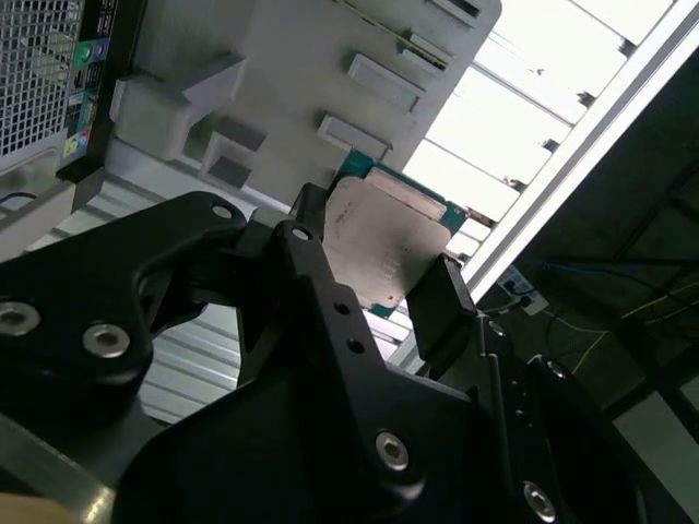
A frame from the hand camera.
Question: Which is further into the scene, the surface at x=212, y=106 or the surface at x=131, y=302?
Answer: The surface at x=212, y=106 is the more distant one.

Question: Which is further into the scene, the surface at x=676, y=97 or the surface at x=435, y=182?
Answer: The surface at x=676, y=97 is the more distant one.

Question: Which is further into the scene, the surface at x=272, y=86 or the surface at x=182, y=355?
Answer: The surface at x=182, y=355 is the more distant one.

Question: how far is the surface at x=435, y=182 from the surface at x=182, y=355 in real life
I need it in cm.
Answer: roughly 32.6 centimetres

Question: Camera distance of the surface at x=516, y=491 (cm)?
Answer: 6.7 centimetres, roughly.

Question: Determine the distance from the surface at x=676, y=97 to the surface at x=212, y=106. I need it in cm.
Answer: Best guess: 124.2 centimetres.

